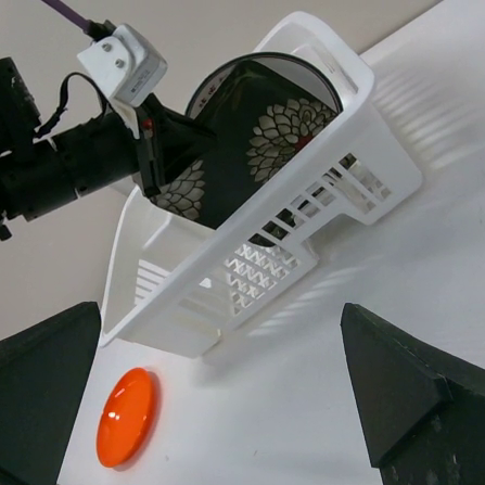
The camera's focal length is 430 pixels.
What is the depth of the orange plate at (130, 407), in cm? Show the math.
Real size ≈ 14.7 cm
Edges: (111, 466), (143, 369)
Apparent size = √((143 - 111)² + (466 - 369)²) = 102 px
Distance = focal length · real size / apparent size = 430 · 14.7 / 102 = 62.0 cm
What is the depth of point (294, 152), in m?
0.476
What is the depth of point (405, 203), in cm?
44.6
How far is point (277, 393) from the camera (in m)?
0.460
